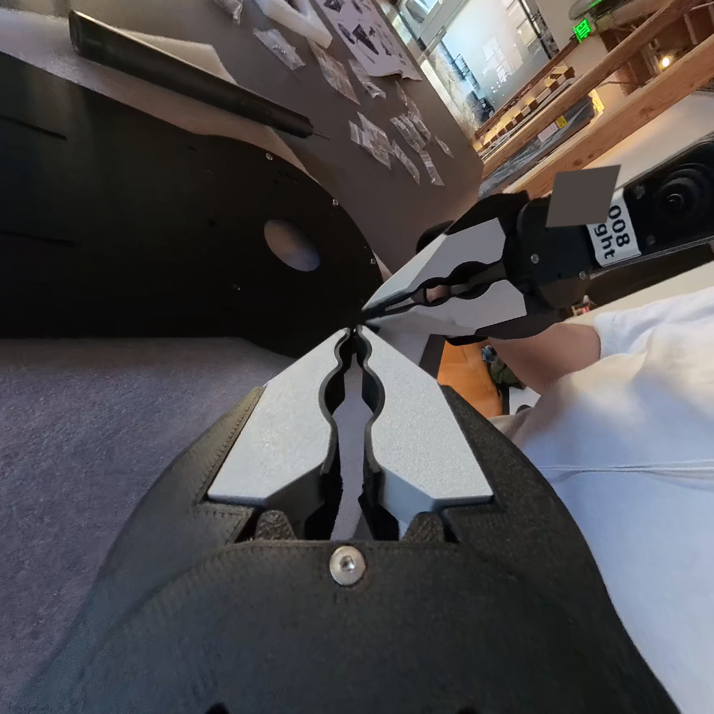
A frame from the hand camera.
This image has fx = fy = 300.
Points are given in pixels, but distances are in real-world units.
Query: distance from the spot at 540,361 to the spot at 680,30?
Result: 745.5 centimetres
Query: distance from the spot at 494,387 to the spot at 401,318?
Result: 306.4 centimetres
Query: distance from the spot at 612,479 to the spot at 267,505?
Result: 23.1 centimetres
Query: camera to the spot at 540,361 distance pls
Result: 32.4 centimetres
